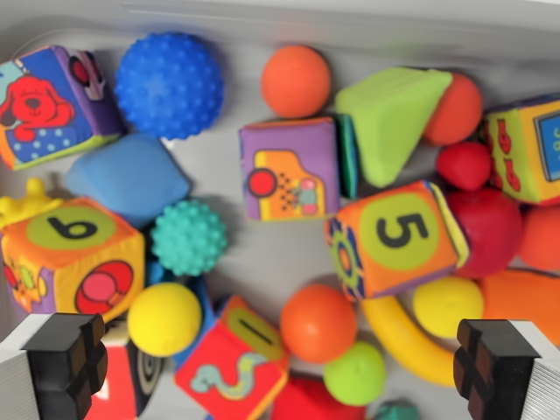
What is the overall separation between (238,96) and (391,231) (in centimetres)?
18.7

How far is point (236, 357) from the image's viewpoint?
38.8 cm

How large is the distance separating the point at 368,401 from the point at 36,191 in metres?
0.364

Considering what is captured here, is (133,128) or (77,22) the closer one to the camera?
(77,22)

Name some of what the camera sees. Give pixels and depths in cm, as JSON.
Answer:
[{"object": "yellow ball", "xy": [164, 319], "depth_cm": 36.9}, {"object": "banana-shaped yellow toy", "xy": [398, 337], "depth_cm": 42.6}, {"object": "bin", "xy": [262, 26], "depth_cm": 33.0}, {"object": "teal spiky ball", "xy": [188, 237], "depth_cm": 38.2}, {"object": "small green ball", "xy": [354, 373], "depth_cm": 41.5}, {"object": "green wedge", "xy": [394, 118], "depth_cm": 33.5}]

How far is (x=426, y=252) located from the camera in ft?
1.151

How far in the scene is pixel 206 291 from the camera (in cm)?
41.5

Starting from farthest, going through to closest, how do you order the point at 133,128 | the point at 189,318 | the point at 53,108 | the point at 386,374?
the point at 386,374
the point at 133,128
the point at 189,318
the point at 53,108

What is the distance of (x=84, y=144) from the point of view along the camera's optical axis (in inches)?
13.93

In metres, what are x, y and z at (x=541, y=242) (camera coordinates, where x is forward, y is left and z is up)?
(0.392, -0.224, -0.028)

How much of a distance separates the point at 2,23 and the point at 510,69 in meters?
0.427

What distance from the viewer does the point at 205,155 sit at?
1.395ft

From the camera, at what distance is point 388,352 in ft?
1.536

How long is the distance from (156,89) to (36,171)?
18.1 centimetres

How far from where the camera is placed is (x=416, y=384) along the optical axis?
47.8 cm

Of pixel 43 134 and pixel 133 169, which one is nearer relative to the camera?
pixel 43 134

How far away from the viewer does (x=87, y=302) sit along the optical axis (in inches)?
13.84

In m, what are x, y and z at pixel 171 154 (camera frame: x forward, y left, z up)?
(0.425, 0.109, 0.055)
